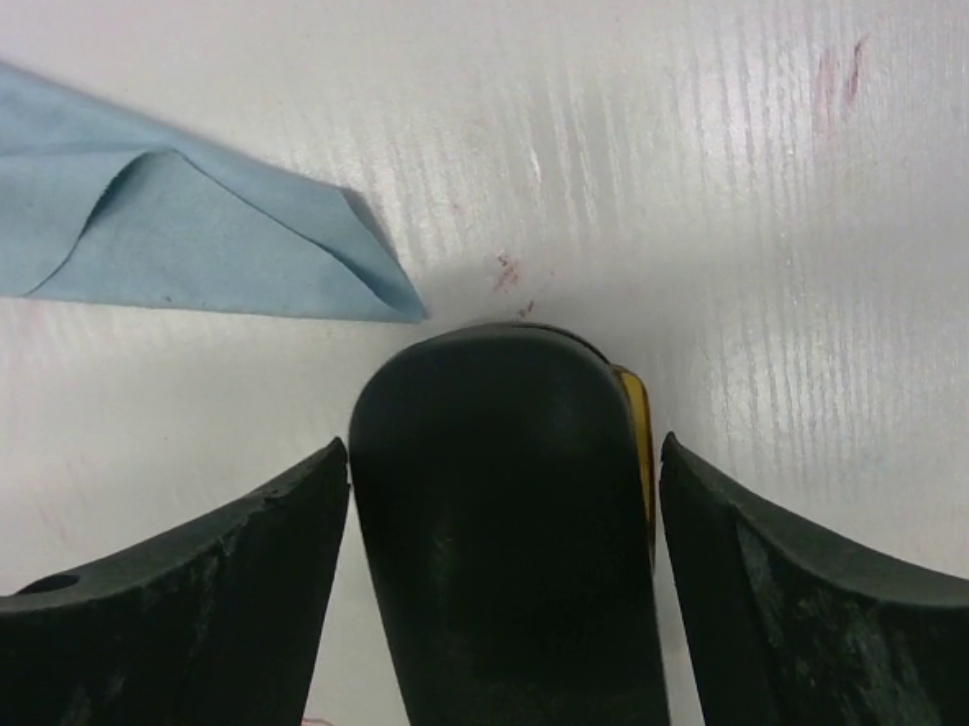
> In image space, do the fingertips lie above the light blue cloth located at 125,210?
no
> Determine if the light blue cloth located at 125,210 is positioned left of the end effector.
yes
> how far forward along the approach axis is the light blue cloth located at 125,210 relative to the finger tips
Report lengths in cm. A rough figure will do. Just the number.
4
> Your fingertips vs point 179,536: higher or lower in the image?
higher
